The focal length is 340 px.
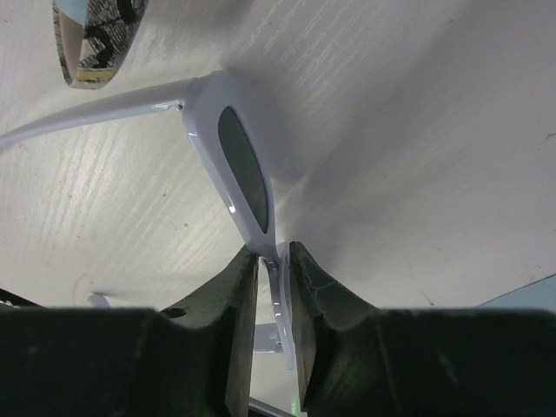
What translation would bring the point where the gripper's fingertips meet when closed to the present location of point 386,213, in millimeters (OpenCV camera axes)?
(52, -15, 8)

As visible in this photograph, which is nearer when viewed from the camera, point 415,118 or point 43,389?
point 43,389

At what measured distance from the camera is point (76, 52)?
0.095 m

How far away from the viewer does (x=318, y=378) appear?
62mm

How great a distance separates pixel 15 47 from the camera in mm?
131

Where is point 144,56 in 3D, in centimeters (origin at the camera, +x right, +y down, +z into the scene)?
(-5.0, -5.8, 12.6)

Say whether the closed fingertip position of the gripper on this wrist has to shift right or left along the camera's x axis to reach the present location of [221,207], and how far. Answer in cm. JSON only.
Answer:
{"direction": "left", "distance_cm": 2.6}

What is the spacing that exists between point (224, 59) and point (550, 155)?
0.129 m

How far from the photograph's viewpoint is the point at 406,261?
0.577 feet

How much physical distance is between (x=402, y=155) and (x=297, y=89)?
0.164 ft

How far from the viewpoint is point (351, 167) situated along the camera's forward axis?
0.474 ft

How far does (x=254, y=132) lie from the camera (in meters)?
0.140

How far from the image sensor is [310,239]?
175 millimetres

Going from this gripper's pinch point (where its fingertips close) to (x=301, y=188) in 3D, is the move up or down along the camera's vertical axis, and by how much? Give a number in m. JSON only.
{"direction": "up", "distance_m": 0.027}

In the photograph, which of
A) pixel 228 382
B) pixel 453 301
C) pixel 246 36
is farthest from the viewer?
pixel 453 301

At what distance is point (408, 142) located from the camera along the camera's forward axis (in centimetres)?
13.4

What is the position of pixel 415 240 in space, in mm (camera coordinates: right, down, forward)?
(67, 15, 165)

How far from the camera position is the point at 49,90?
141 millimetres

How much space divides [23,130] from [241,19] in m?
0.117

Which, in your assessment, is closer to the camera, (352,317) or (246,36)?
(352,317)

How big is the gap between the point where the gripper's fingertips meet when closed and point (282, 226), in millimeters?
24

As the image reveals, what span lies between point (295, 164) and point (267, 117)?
2.4 cm

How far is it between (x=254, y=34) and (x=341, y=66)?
1.27 inches

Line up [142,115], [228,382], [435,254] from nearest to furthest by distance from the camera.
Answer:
[228,382], [142,115], [435,254]

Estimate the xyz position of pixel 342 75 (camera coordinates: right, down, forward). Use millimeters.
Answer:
(23, -48, 121)

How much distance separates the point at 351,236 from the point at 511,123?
81 mm
